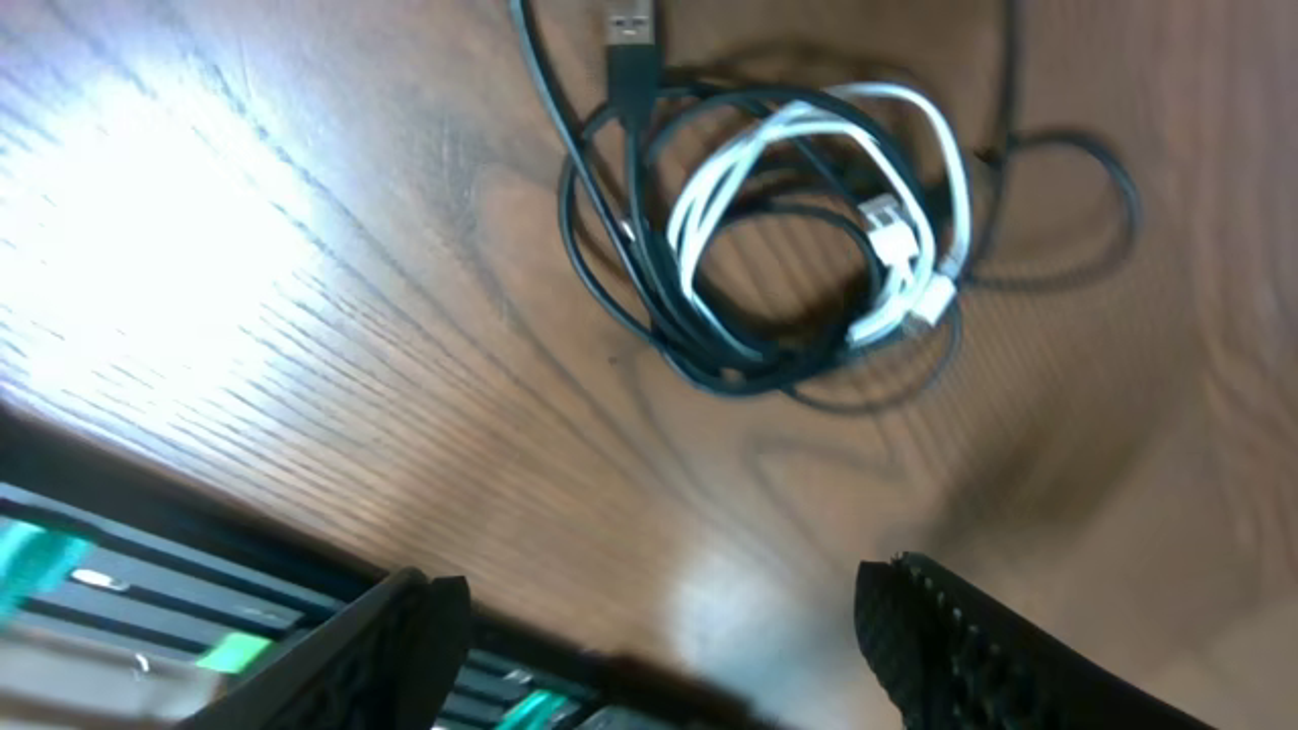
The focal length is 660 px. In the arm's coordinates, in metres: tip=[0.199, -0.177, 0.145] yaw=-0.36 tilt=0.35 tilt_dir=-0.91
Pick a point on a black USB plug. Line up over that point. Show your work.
Black USB plug: at (645, 74)
Spot straight below the gripper: (512, 197)
Offset right in the picture ≈ 0.044 m
Offset up in the picture ≈ 0.036 m
Picture right, in the arm's axes = (cos(yaw), sin(yaw)) = (cos(-0.36), sin(-0.36)) = (0.936, -0.352)
Picture up, in the arm's axes = (-sin(yaw), cos(yaw)) = (0.352, 0.936)
Move = offset right · picture right + offset up · picture up = 0.044 · (0.936, -0.352) + 0.036 · (0.352, 0.936) = (0.054, 0.018) m
New position = tip + move = (0.199, -0.177) + (0.054, 0.018) = (0.253, -0.159) m
Distance to move = √(0.054² + 0.018²) = 0.057 m
Already lined up (within 0.02 m)? 0.057 ≥ 0.02, so no
